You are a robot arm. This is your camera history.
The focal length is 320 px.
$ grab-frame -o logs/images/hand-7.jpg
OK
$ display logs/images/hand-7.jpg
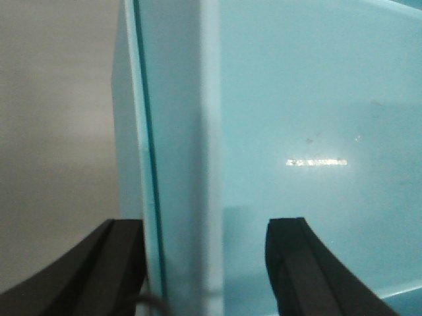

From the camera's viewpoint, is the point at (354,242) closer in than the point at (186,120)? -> no
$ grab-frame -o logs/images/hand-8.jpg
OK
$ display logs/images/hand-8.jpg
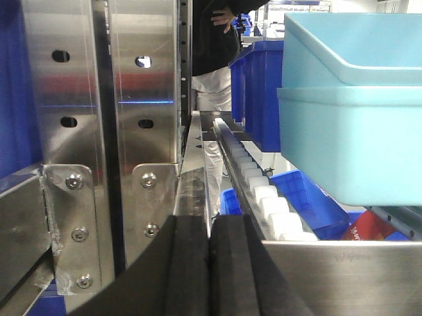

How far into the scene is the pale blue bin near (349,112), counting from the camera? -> 26.2 cm
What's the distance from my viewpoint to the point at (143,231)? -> 28.9 cm
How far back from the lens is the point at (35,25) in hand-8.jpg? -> 23.7 cm
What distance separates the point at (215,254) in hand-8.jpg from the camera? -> 8.8 cm
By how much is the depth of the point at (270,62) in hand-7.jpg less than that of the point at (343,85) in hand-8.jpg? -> 7.5 cm
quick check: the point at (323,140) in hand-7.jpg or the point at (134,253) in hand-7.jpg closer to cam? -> the point at (134,253) in hand-7.jpg
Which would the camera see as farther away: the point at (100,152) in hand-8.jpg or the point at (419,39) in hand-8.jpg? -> the point at (419,39) in hand-8.jpg
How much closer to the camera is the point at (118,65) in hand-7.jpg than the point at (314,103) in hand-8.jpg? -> 12.5 cm
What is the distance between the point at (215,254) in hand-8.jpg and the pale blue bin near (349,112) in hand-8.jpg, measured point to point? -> 21.5 cm
